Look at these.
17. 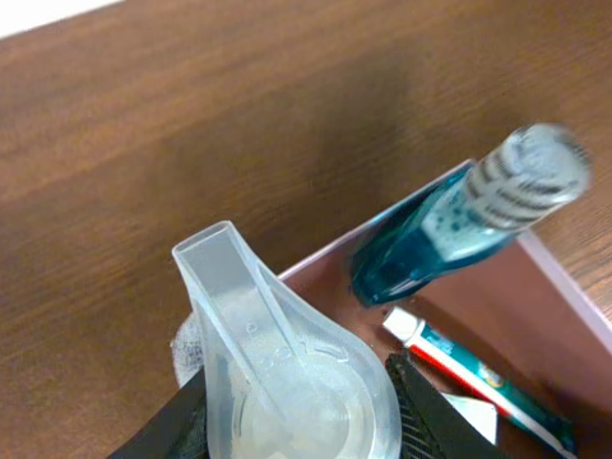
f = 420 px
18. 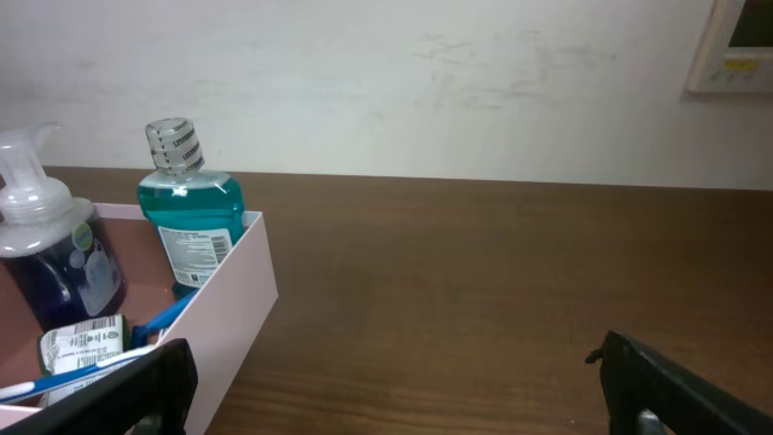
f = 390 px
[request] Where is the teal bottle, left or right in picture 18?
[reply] left
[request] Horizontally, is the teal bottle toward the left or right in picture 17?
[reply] right
